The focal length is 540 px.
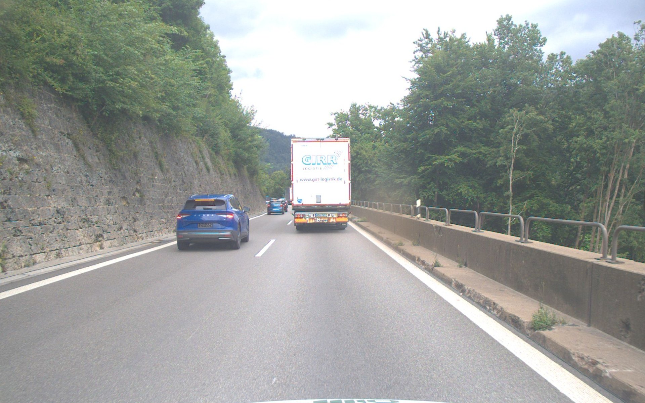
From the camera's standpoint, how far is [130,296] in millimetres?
8452

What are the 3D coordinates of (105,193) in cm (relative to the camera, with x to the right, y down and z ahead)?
(-702, -13, 1717)

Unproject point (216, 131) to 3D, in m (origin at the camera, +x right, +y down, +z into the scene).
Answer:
(-8.06, -4.62, 39.23)

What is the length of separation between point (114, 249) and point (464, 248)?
10.5 meters

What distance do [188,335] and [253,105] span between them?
47.9m

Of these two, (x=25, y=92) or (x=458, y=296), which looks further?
(x=25, y=92)

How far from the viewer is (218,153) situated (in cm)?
4157

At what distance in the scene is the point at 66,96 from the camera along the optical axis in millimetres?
15728

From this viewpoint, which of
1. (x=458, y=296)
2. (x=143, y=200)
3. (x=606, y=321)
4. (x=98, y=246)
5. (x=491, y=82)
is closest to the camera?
(x=606, y=321)

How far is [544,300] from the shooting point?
24.5 feet

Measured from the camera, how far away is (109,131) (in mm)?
18776

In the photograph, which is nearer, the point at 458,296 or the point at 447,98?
the point at 458,296

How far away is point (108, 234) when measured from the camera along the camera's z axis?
16.4 metres

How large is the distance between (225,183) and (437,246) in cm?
2962

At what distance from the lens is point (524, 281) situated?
819 centimetres

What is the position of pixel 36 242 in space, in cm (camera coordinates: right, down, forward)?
(-655, 94, 1218)

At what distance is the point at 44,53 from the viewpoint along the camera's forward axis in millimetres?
13775

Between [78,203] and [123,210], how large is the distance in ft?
11.2

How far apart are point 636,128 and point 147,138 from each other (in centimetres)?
3521

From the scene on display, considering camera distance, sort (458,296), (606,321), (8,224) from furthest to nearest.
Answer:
(8,224) → (458,296) → (606,321)

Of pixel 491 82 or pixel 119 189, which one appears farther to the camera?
pixel 491 82

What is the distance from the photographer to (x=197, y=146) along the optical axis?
34.1m

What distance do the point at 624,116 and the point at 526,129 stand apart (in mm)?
10255
